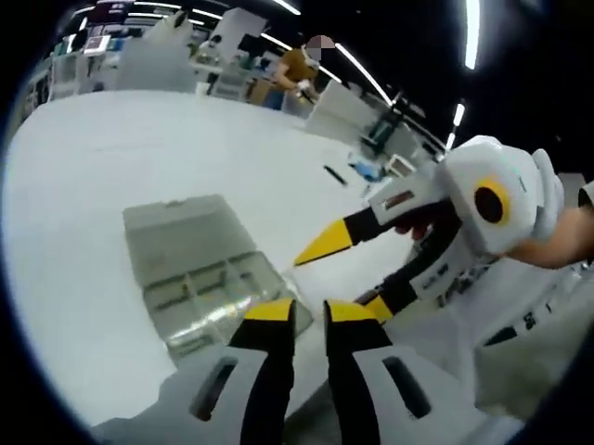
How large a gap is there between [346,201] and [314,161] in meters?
0.245

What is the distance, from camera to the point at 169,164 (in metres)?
0.338

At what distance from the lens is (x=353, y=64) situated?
3.522 m

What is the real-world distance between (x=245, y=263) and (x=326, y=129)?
47.86 inches

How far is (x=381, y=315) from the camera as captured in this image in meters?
0.121

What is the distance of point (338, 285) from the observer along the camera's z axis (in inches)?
13.43

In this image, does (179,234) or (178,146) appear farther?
(178,146)

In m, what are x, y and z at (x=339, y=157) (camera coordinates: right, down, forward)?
(0.187, -0.331, 1.065)

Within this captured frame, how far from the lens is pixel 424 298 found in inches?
4.61

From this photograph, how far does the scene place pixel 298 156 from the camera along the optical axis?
2.402ft

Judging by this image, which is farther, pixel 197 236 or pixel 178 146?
pixel 178 146

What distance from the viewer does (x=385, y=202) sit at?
0.134 metres

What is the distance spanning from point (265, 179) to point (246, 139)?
0.240 metres

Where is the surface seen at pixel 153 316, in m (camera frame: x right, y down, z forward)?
(-0.143, 0.094, 0.125)

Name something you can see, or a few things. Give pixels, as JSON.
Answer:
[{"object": "person", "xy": [299, 67]}, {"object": "white table", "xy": [83, 185]}, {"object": "clear plastic organiser box", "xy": [200, 273]}]

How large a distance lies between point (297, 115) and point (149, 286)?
1555 millimetres

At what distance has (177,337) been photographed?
0.150 m

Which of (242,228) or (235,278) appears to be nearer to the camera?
(235,278)
